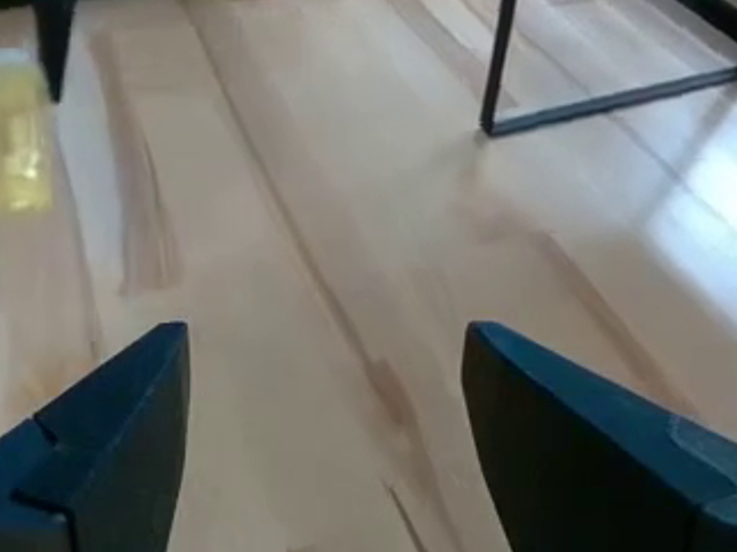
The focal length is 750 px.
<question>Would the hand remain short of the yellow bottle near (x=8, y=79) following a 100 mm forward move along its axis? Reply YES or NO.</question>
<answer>YES.</answer>
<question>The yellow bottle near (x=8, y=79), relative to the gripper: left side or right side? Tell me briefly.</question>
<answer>To line up with the yellow bottle near (x=8, y=79), the gripper must shift left.</answer>
